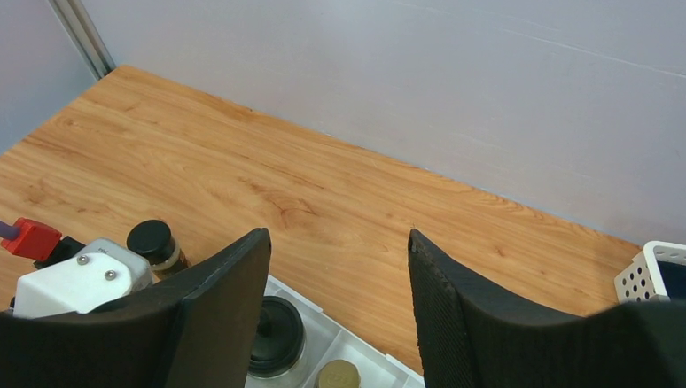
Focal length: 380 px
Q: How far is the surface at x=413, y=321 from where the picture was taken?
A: 43.7 centimeters
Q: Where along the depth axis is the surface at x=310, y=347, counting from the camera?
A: 41.6 centimeters
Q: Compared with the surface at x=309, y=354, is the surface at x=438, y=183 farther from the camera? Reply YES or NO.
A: YES
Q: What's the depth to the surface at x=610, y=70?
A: 35.7 centimeters
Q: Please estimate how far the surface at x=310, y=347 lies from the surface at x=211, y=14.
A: 44.9 centimeters
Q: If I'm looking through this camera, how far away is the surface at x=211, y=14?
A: 51.8 centimeters
